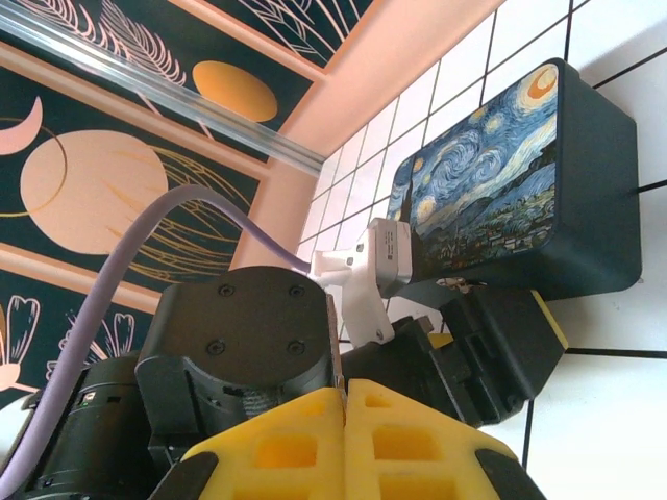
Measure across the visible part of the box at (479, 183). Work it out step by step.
True span ≈ 18.1 cm
Opposite edges: (392, 189), (637, 174)
Span in the image = √((637 - 392)² + (189 - 174)²) = 245 px
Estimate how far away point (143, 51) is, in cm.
78.6
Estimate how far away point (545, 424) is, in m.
0.25
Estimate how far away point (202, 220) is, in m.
0.87
